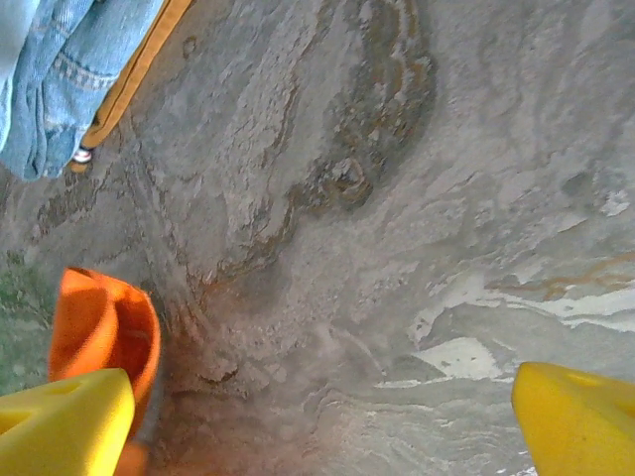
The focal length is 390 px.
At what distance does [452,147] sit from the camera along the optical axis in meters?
0.165

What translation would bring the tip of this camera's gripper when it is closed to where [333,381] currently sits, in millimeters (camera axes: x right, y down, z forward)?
(7, 43, 120)

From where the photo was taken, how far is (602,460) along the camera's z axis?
67 millimetres

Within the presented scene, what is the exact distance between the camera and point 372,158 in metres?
0.185

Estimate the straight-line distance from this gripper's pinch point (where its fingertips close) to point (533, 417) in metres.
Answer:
0.048

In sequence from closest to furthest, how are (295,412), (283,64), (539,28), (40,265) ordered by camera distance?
(539,28), (283,64), (295,412), (40,265)

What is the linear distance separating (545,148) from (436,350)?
98 mm

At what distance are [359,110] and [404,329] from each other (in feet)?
0.353

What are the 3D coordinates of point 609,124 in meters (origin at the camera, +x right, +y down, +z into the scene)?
(0.103, -0.041, 0.136)

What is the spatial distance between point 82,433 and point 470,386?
0.154 metres

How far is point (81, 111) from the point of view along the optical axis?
250 mm

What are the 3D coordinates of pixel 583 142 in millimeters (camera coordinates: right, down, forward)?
(97, -35, 140)

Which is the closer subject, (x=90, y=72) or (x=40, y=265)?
(x=90, y=72)

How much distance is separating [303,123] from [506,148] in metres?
0.099

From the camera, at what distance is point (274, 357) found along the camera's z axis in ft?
0.767

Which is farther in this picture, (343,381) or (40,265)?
(40,265)

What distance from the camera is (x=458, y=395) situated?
0.177 metres

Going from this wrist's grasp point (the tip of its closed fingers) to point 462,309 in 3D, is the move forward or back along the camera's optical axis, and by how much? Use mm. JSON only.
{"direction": "forward", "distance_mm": 78}

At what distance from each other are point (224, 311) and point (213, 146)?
0.105 meters

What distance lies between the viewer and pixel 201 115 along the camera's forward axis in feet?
0.789

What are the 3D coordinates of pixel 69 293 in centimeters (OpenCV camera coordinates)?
(-15.9, 3.5, 24.5)

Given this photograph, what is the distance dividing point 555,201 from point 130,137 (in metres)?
0.271

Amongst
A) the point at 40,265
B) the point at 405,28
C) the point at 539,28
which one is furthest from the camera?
the point at 40,265

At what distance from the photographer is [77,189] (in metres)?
0.328

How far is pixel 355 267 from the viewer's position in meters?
0.197

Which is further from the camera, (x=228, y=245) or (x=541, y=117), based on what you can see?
(x=228, y=245)

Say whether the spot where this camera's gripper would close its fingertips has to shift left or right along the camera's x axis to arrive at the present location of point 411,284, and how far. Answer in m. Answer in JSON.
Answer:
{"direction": "right", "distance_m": 0.042}
